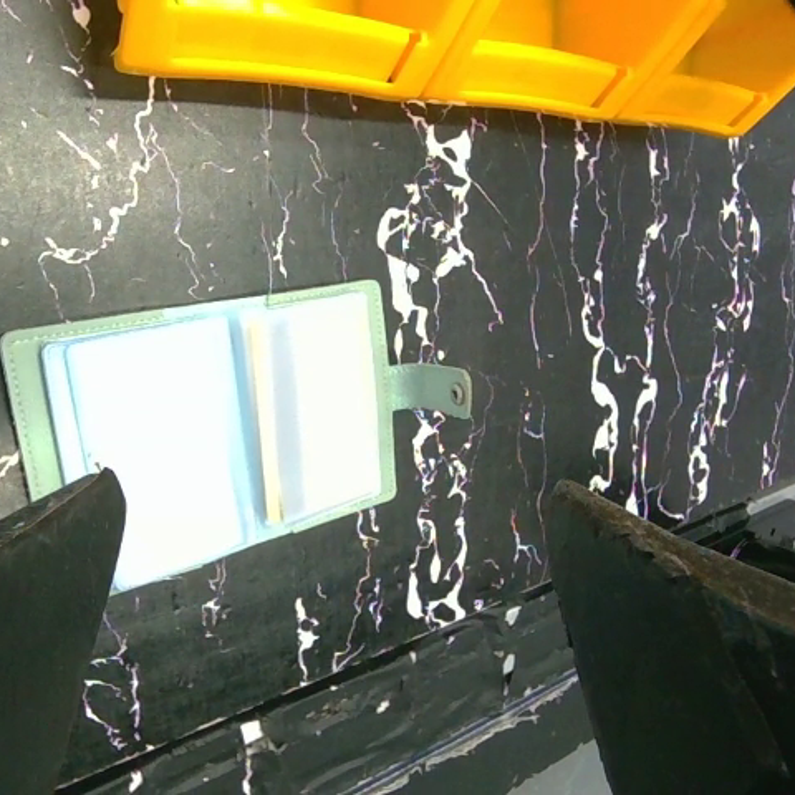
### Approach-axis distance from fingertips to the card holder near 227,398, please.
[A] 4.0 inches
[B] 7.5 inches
[A] 4.0 inches

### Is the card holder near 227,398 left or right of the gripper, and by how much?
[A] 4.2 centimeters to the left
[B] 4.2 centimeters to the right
[A] 4.2 centimeters to the left

